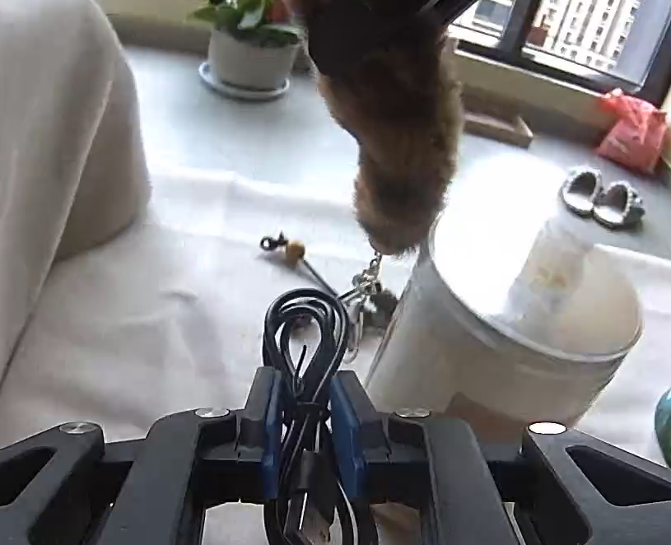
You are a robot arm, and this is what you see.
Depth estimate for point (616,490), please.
Along the camera's viewing axis, point (616,490) is 7.9 centimeters out.
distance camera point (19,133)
The camera sees point (19,133) at a depth of 19.0 centimeters.
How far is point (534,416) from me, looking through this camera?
From the viewpoint of this photo, point (534,416) is 18.0 centimeters away.
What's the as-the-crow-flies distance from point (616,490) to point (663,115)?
distance from point (616,490) to point (663,115) is roughly 249.1 centimeters
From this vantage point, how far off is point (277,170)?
Seen from the camera, point (277,170) lies at a depth of 147.2 centimeters.
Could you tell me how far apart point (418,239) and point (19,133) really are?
The vector from point (418,239) to point (19,133) has a length of 14.0 centimeters.
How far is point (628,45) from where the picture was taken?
The estimated depth of point (628,45) from the camera is 219.5 centimeters.
